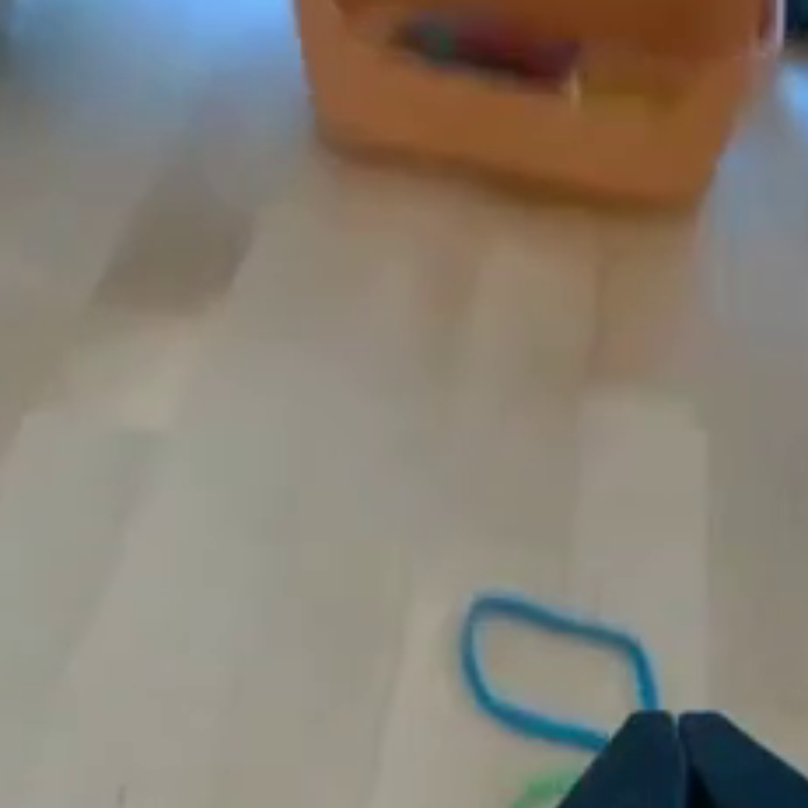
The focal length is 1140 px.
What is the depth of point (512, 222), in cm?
48.2
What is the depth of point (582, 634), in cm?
35.8
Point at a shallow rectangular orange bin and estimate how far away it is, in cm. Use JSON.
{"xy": [645, 1], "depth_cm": 54.5}
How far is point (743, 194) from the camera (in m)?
0.52
